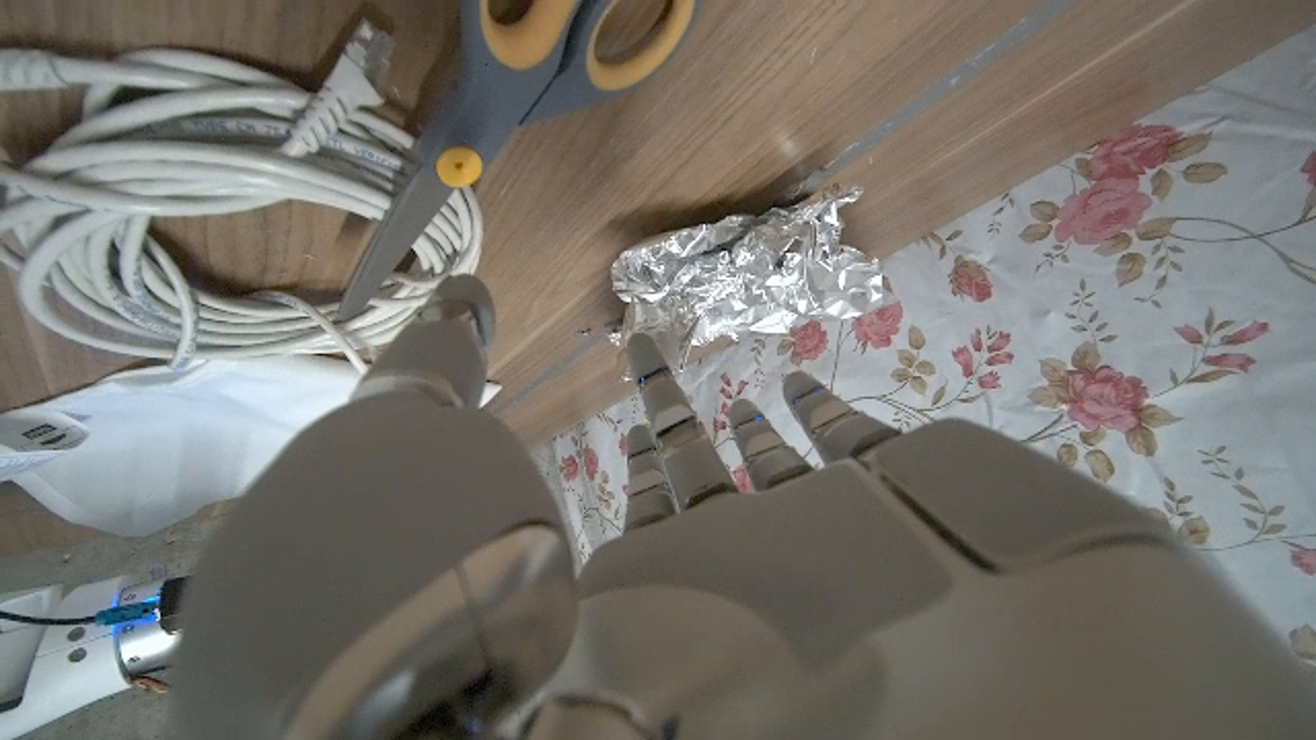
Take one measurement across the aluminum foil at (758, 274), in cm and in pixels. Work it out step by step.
True size ~ 17.0 cm
Edge pixels: (625, 310), (854, 249)
Apparent size = sqrt((854 - 625)**2 + (310 - 249)**2) = 237 px
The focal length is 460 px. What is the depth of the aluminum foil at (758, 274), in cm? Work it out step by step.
Depth = focal length * true size / apparent size = 460 * 17.0 / 237 = 33.0 cm
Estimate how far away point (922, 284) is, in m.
0.52
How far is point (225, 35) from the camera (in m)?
0.14
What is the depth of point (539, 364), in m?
0.51
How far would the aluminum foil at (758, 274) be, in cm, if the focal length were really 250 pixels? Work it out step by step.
Depth = focal length * true size / apparent size = 250 * 17.0 / 237 = 17.9 cm
